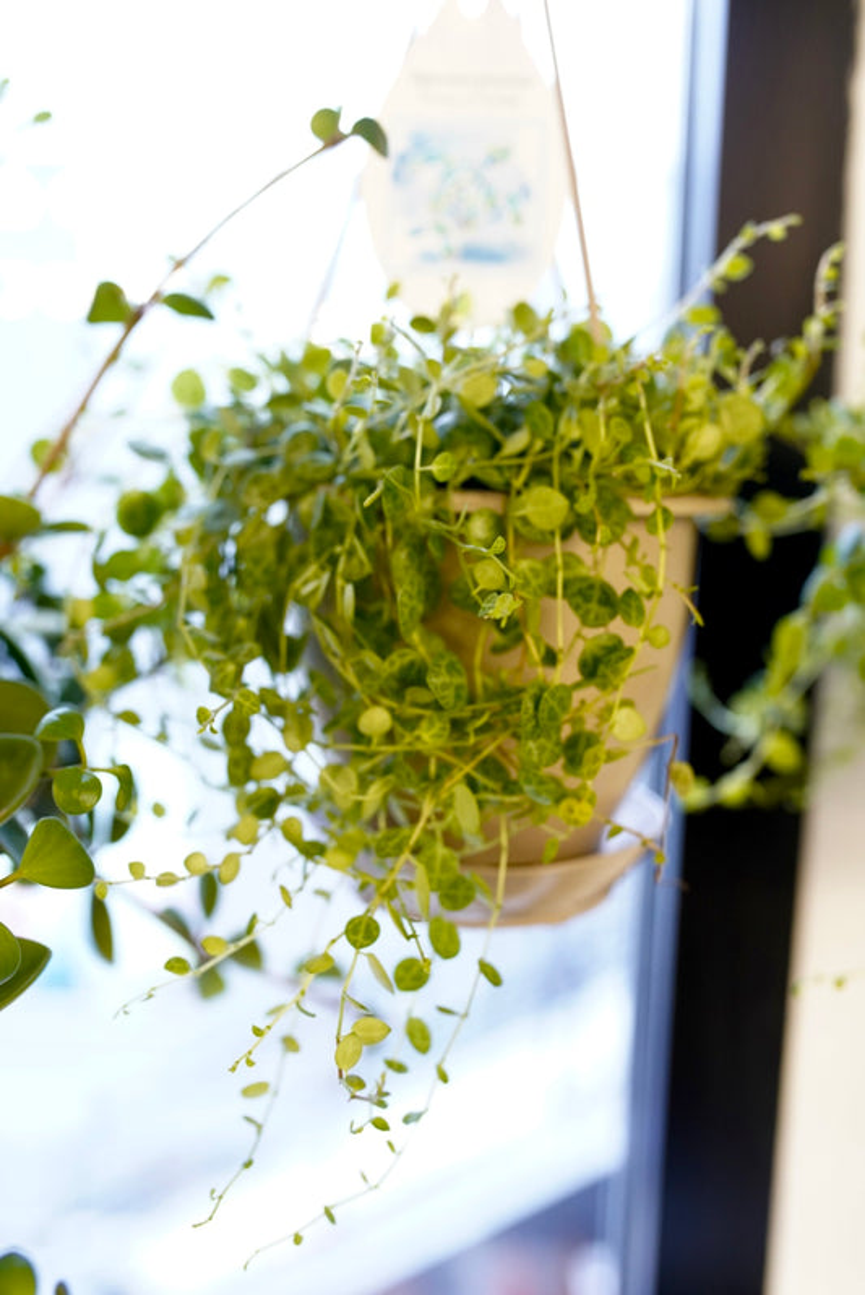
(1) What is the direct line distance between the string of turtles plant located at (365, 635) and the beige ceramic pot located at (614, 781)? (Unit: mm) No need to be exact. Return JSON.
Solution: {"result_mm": 92}
